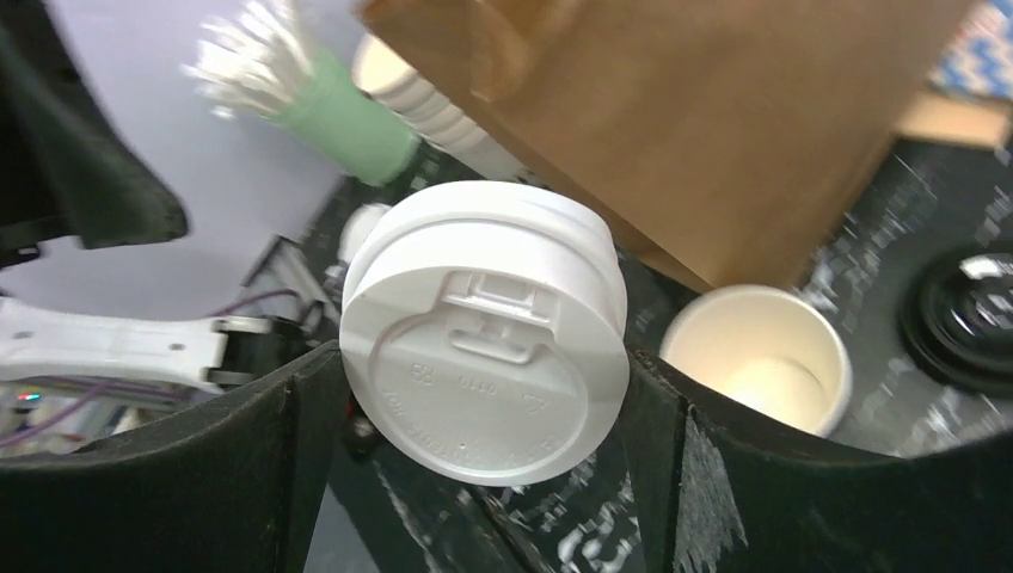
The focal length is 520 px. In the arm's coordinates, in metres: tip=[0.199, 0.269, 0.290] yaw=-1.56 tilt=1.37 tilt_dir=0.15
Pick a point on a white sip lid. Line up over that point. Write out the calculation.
White sip lid: pixel (483, 352)
Where the gripper would land: (480, 352)
Error right in the image ≈ 0.015 m
Error up in the image ≈ -0.008 m
Image right, in the arm's axes = (cos(yaw), sin(yaw)) = (cos(-1.56), sin(-1.56)) = (0.011, -1.000)
Image up, in the arm's axes = (-sin(yaw), cos(yaw)) = (1.000, 0.011)
Move = error right · image right + error up · image up = 0.015 · (0.011, -1.000) + (-0.008) · (1.000, 0.011) = (-0.008, -0.015) m
New position = tip + move = (0.199, 0.269) + (-0.008, -0.015) = (0.191, 0.254) m
Distance to move = √((-0.008)² + (-0.015)²) = 0.017 m
Lined up before moving (within 0.02 m)? 0.017 < 0.02, so yes
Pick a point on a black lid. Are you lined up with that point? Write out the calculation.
Black lid: pixel (958, 301)
Where the gripper would land: (480, 352)
Error right in the image ≈ 0.154 m
Error up in the image ≈ 0.070 m
Image right, in the arm's axes = (cos(yaw), sin(yaw)) = (cos(-1.56), sin(-1.56)) = (0.011, -1.000)
Image up, in the arm's axes = (-sin(yaw), cos(yaw)) = (1.000, 0.011)
Move = error right · image right + error up · image up = 0.154 · (0.011, -1.000) + 0.070 · (1.000, 0.011) = (0.072, -0.153) m
New position = tip + move = (0.199, 0.269) + (0.072, -0.153) = (0.271, 0.116) m
Distance to move = √(0.072² + (-0.153)²) = 0.169 m
Lined up (within 0.02 m)? 0.169 ≥ 0.02, so no
